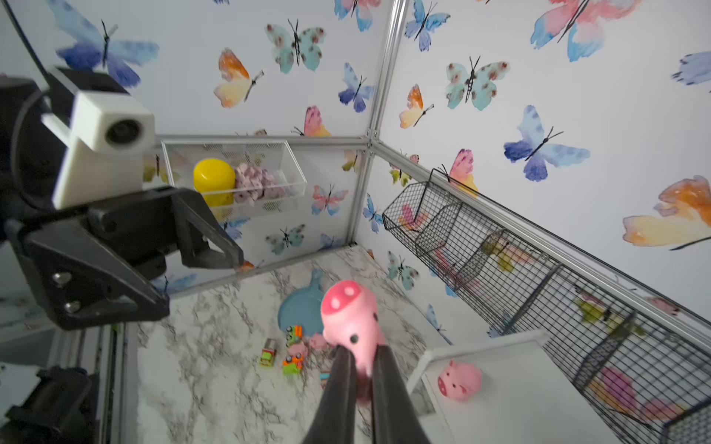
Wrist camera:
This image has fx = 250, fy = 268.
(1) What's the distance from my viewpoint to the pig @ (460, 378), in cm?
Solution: 27.0 centimeters
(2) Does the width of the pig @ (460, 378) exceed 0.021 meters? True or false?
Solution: True
